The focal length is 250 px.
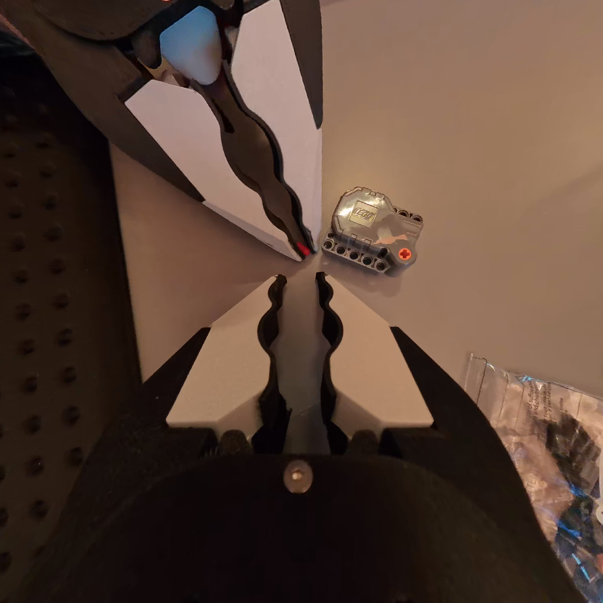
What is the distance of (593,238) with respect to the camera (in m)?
0.148

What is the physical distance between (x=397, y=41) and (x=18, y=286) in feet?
0.967

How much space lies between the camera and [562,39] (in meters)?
0.167

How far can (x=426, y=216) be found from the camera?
0.159 m

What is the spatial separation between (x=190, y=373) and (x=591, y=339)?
0.673ft

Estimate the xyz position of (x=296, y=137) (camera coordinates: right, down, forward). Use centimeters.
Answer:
(-0.2, -7.1, 11.0)

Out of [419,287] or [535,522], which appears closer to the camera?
[535,522]

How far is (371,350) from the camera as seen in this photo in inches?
3.30

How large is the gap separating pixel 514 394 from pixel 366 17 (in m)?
0.268

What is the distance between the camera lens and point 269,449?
0.477 ft

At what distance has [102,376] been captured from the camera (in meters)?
0.144

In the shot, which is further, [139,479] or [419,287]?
[419,287]

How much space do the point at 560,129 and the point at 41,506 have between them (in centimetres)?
37.0

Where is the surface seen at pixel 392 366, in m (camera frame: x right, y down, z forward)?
(0.028, 0.020, 0.078)

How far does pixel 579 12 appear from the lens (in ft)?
0.551

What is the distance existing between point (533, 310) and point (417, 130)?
13.3 cm

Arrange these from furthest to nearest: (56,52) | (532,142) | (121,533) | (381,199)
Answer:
1. (532,142)
2. (381,199)
3. (56,52)
4. (121,533)

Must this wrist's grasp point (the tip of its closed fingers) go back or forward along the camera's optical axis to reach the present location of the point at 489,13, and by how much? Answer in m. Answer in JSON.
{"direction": "forward", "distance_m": 0.021}

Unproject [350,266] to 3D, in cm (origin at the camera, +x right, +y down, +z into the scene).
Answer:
(3.0, -2.2, 15.8)

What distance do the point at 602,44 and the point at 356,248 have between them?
0.214 meters

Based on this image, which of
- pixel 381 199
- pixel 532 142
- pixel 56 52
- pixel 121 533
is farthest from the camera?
pixel 532 142

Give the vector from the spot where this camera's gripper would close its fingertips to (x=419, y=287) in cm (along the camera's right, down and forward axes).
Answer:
(7.1, 0.6, 0.1)

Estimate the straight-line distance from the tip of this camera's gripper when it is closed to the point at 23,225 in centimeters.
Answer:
17.7

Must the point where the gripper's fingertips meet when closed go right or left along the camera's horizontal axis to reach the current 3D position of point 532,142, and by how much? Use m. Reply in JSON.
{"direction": "right", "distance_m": 0.145}

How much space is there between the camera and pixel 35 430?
13.9 cm

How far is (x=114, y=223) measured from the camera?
17.2cm

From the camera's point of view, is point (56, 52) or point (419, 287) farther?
point (419, 287)
